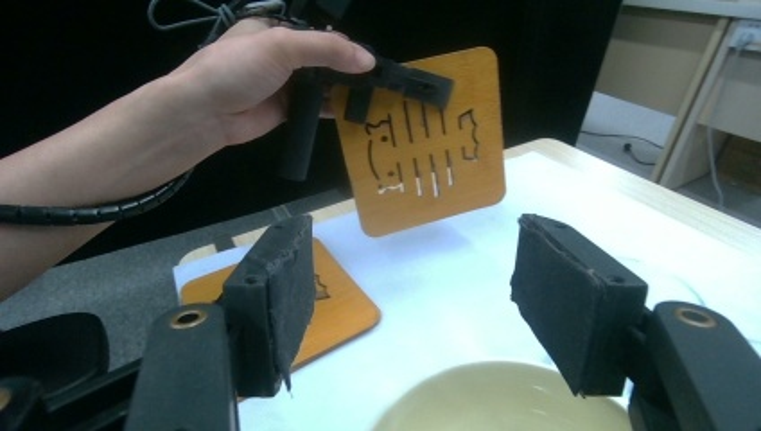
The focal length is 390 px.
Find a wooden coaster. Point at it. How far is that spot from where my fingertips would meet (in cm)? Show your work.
Where the fingertips would meet: at (411, 239), depth ≈ 11.2 cm
Wooden coaster: at (424, 149), depth ≈ 33.8 cm
Forward = object depth - fingertip depth = 33.8 - 11.2 = 22.6 cm
Right of the fingertips ≈ 2.9 cm
Down from the fingertips ≈ -6.4 cm
Distance = √(forward² + right² + down²) = √(22.6² + 2.9² + (-6.4)²) = 23.7 cm
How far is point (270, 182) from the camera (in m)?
1.340
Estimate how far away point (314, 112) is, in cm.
30.2
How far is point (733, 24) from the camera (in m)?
1.266
